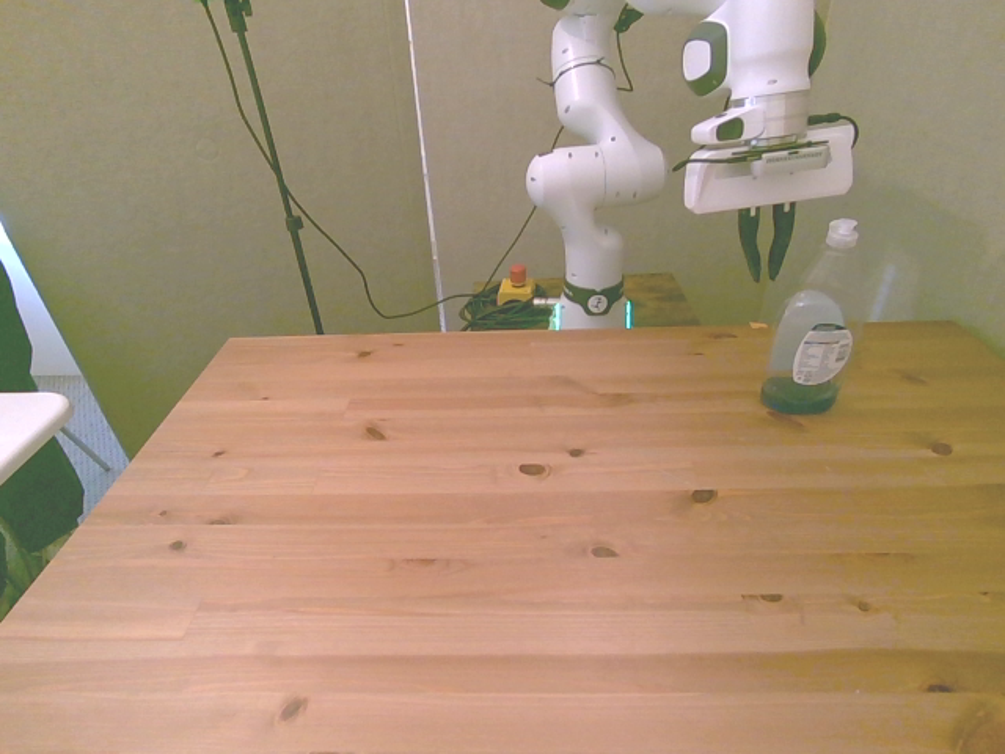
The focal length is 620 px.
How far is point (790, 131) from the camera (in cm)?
69.6
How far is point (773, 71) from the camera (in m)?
0.679
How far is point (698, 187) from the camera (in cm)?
74.1
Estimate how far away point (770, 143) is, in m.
0.715
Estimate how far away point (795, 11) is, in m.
0.652
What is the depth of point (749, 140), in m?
0.711
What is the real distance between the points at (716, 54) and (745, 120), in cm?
9.1
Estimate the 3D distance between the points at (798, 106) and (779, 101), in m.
0.023
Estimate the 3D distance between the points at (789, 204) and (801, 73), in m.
0.148
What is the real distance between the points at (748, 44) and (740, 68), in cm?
2.7
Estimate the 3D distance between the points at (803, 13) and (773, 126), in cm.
11.2
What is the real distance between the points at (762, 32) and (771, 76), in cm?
4.6
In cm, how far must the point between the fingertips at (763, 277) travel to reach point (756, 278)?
1.8
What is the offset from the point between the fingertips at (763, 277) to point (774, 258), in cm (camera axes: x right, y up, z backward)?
0.7, 2.2, 1.6
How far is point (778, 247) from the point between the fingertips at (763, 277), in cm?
4.3
